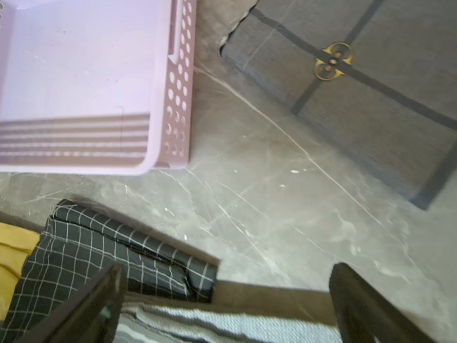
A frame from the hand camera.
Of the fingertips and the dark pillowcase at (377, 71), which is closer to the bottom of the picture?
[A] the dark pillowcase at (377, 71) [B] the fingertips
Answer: [B]
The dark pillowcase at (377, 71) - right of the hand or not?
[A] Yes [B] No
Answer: [A]
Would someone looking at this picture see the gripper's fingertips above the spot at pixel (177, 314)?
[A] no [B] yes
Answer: [B]
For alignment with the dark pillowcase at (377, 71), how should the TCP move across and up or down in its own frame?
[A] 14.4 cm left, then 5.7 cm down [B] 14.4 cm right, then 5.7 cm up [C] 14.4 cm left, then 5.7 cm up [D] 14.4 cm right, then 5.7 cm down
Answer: [B]
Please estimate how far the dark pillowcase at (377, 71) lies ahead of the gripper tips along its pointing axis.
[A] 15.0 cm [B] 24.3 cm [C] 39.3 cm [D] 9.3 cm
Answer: [A]
